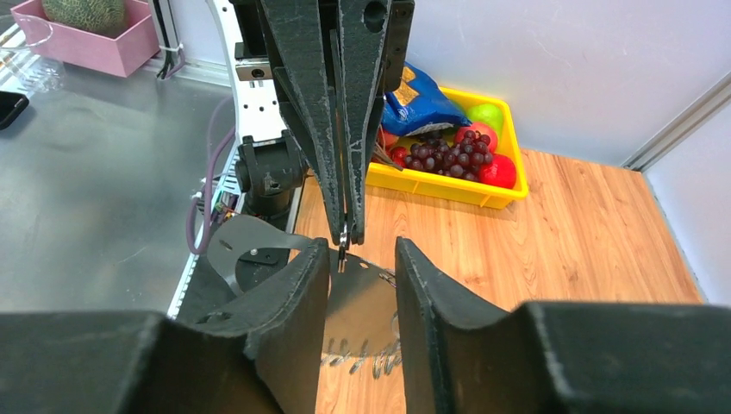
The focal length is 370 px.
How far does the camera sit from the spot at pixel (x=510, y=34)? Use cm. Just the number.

64.1

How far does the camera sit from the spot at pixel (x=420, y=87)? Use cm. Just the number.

64.5

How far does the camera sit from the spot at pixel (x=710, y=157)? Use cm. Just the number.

68.9

